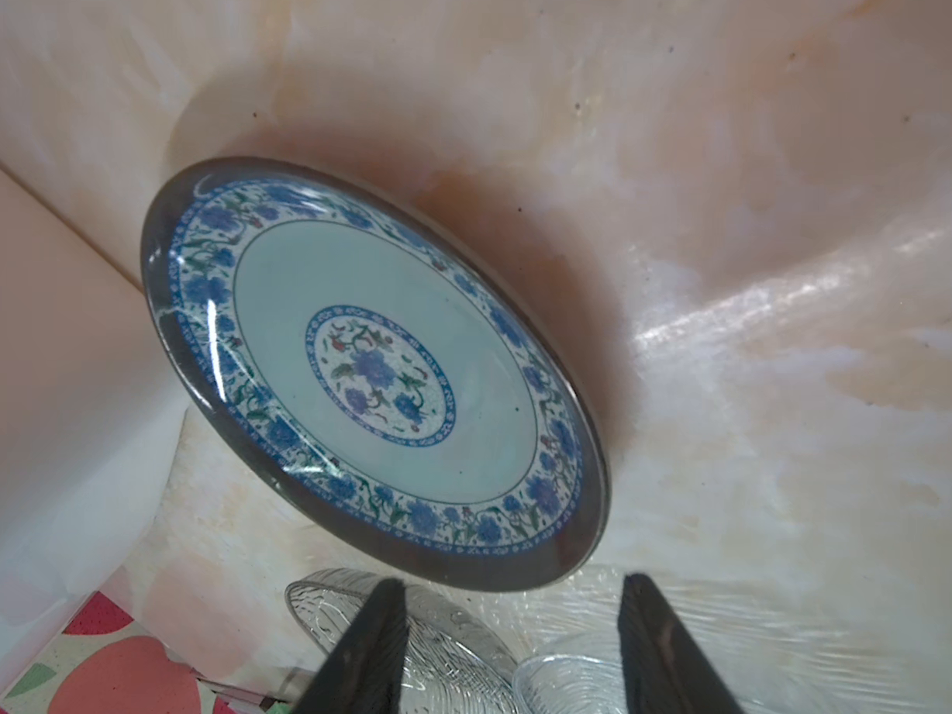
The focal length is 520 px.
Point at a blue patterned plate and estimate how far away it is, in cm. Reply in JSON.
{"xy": [360, 363], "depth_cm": 15.9}
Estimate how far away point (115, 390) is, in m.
0.179
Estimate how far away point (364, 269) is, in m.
0.136
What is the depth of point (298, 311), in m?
0.154
